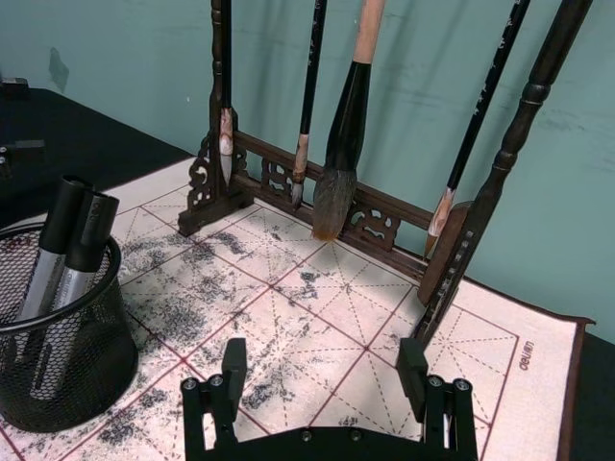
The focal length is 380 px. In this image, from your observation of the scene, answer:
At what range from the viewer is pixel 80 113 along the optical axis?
2.071 feet

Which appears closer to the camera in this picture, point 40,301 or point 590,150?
point 40,301

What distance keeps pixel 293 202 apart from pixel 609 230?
265 mm

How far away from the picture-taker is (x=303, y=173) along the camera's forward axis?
316mm

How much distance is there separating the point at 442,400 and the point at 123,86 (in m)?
0.632

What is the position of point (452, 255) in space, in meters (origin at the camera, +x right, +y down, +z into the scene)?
(0.102, 0.018, 0.261)

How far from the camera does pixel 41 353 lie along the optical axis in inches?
7.42

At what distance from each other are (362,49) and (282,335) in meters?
0.214

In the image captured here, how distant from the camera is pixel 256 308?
32.1 centimetres

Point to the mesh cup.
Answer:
[59, 354]

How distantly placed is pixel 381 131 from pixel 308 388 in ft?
0.839

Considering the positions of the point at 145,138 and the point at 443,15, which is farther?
the point at 145,138

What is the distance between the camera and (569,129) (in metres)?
0.297

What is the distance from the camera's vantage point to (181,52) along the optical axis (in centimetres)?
49.2

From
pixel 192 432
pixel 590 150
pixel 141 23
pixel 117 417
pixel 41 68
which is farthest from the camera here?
pixel 41 68

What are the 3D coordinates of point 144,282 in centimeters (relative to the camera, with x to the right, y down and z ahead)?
(-14.1, 4.6, 33.2)

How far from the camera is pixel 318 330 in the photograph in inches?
12.18

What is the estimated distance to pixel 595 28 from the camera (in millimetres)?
266
